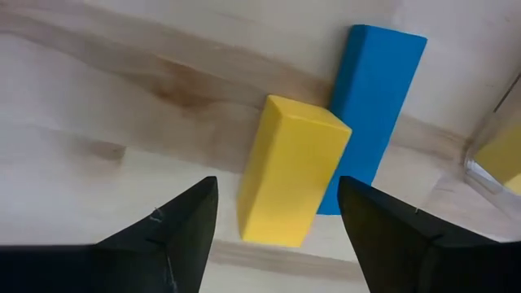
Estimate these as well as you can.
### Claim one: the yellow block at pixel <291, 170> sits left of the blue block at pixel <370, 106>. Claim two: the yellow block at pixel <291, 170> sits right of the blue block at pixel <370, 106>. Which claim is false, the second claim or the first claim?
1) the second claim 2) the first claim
1) the second claim

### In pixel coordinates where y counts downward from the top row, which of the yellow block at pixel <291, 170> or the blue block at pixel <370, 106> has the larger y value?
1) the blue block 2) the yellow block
2) the yellow block

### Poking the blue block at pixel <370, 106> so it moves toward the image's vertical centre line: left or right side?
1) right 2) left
1) right

